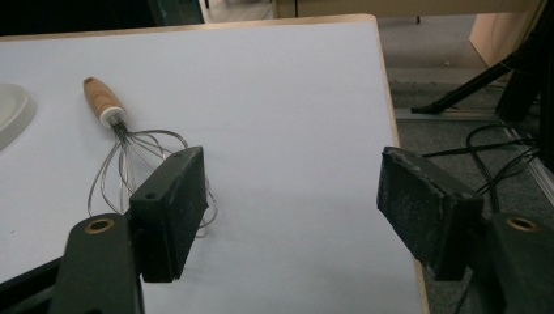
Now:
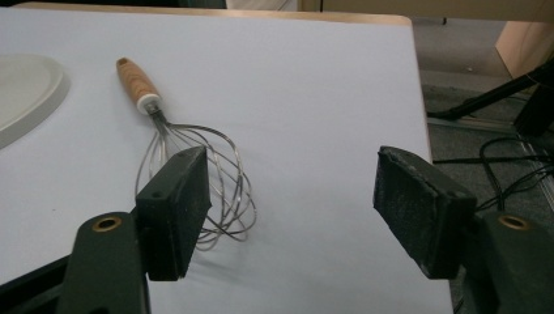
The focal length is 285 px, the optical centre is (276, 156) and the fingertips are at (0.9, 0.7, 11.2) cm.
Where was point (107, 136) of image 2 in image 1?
[71, 153]
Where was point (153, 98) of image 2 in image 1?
[116, 111]
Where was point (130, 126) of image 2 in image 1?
[94, 141]
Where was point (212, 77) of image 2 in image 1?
[179, 87]
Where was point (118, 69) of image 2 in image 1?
[84, 89]
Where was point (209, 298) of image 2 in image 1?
[171, 301]
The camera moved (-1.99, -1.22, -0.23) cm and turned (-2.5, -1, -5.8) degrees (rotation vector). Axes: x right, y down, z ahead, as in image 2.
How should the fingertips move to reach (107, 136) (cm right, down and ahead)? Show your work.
Same point in image 1: (71, 153)
Lens distortion: small
Corrected for the turn = (71, 153) rotated by (2.5, 1, 5.8) degrees = (80, 120)
Disparity in x = 80 - 107 = -27 px
Pixels from centre = 80 - 276 = -196 px
Depth = (focal length * move right - pixels from centre * move ahead) / disparity = (285 * (-1.99) - (-196) * (-0.23)) / (-27) = (-567.15 - 45.08) / (-27) = -612.23 / (-27) = 22.7 cm
Right of the camera = (x - centre x) * depth / focal length = (107 - 276) * 22.7 / 285 = -13.5 cm
Down from the camera = (y - centre y) * depth / focal length = (136 - 156) * 22.7 / 285 = -1.6 cm
Offset = (right, down, depth) - fingertips = (-13.5, -1.6, 22.7) - (0.9, 0.7, 11.2) = (-14.4, -2.3, 11.5) cm
Between the fingers? no
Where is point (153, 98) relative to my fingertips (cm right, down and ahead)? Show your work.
Same point in image 1: (116, 111)
Lens distortion: small
Corrected for the turn = (116, 111) rotated by (2.5, 1, 5.8) degrees = (127, 83)
Disparity in x = 127 - 153 = -26 px
Pixels from centre = 127 - 276 = -149 px
Depth = (focal length * move right - pixels from centre * move ahead) / disparity = (285 * (-1.99) - (-149) * (-0.23)) / (-26) = (-567.15 - 34.27) / (-26) = -601.42 / (-26) = 23.1 cm
Right of the camera = (x - centre x) * depth / focal length = (153 - 276) * 23.1 / 285 = -10.0 cm
Down from the camera = (y - centre y) * depth / focal length = (98 - 156) * 23.1 / 285 = -4.7 cm
Offset = (right, down, depth) - fingertips = (-10.0, -4.7, 23.1) - (0.9, 0.7, 11.2) = (-10.9, -5.4, 11.9) cm
Between the fingers? no
